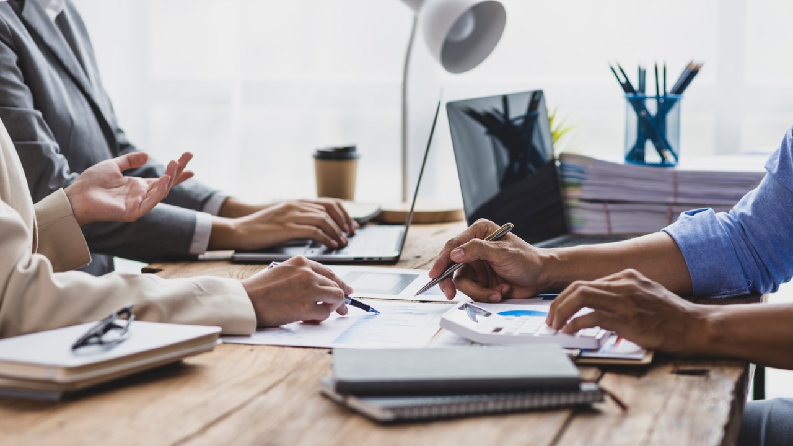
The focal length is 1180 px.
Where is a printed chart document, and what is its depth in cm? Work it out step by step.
Pixel: (359, 327)
Edges: (223, 341), (450, 307)
Span in the image = sqrt((450 - 223)^2 + (341 - 307)^2) = 230 px
True span ≈ 19.6 cm
Distance from the camera = focal length * true span / span in the image = 1180 * 19.6 / 230 = 100.6 cm
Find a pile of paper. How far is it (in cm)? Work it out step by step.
Pixel: (652, 191)
Edges: (566, 200), (764, 174)
Span in the image = sqrt((764 - 566)^2 + (200 - 174)^2) = 200 px
True span ≈ 24.6 cm
Distance from the camera = focal length * true span / span in the image = 1180 * 24.6 / 200 = 145.1 cm
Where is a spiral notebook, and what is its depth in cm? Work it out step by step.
Pixel: (461, 401)
Edges: (323, 394), (601, 399)
Span in the image = sqrt((601 - 323)^2 + (399 - 394)^2) = 278 px
True span ≈ 19.7 cm
Distance from the camera = focal length * true span / span in the image = 1180 * 19.7 / 278 = 83.6 cm
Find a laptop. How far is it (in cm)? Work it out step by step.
Pixel: (357, 244)
Edges: (232, 260), (414, 206)
Span in the image = sqrt((414 - 232)^2 + (260 - 206)^2) = 190 px
True span ≈ 21.7 cm
Distance from the camera = focal length * true span / span in the image = 1180 * 21.7 / 190 = 134.8 cm
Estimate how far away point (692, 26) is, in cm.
185.7
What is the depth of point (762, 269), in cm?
112.0
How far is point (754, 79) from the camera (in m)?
1.847
